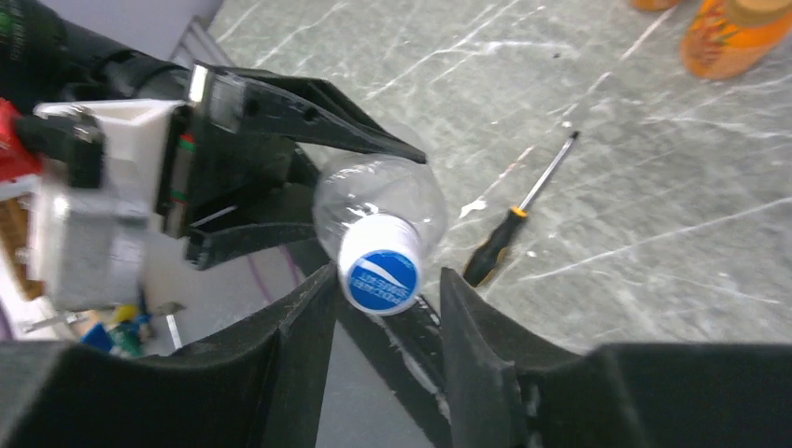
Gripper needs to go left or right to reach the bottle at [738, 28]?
Right.
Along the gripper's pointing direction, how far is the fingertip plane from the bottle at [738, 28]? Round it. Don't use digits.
Twenty-one centimetres.
